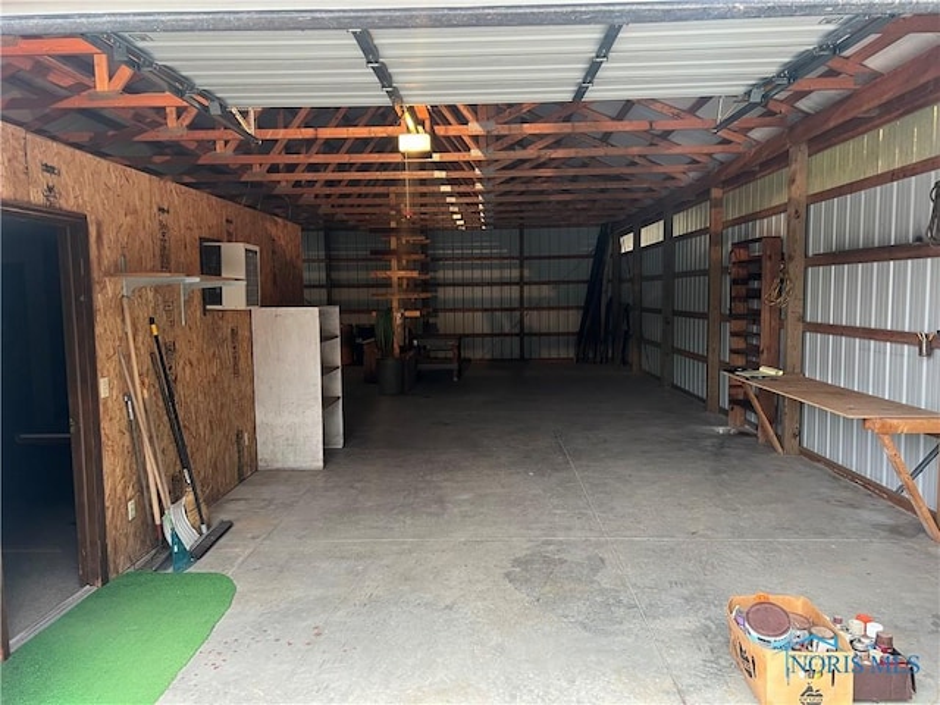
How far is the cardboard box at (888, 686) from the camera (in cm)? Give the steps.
Edges: (853, 684), (915, 684)
Actual size ≈ 24.4 cm
Size in the image = 915 - 853 = 62 px
Focal length ≈ 630 px
Distance from the camera = focal length · actual size / size in the image = 630 · 24.4 / 62 = 247.9 cm
